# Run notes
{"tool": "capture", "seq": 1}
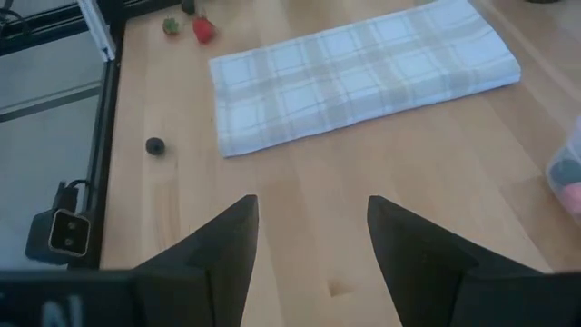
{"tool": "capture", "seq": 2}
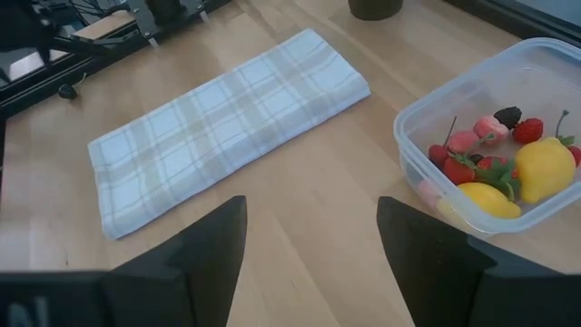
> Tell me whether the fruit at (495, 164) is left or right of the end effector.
Aligning the TCP with the fruit at (495, 164) requires a shift to the right.
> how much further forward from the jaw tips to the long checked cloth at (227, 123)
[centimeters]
Along the tool axis, the long checked cloth at (227, 123) sits beyond the tool tip by 28 centimetres.
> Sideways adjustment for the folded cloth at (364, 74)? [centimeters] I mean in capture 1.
To line the gripper up with the folded cloth at (364, 74), it needs to move 8 centimetres to the right.
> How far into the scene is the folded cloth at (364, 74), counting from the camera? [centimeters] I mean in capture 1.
The distance from the camera to the folded cloth at (364, 74) comes out to 37 centimetres.
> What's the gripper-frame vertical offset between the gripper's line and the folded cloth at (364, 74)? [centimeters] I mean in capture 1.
For the arm to point straight at the folded cloth at (364, 74), its up/down shift in the gripper's own frame is 3 centimetres up.
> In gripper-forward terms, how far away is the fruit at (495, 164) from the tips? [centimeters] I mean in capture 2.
Ignoring sideways offset, the fruit at (495, 164) is ahead of the fingertips along the gripper's pointing direction by 15 centimetres.
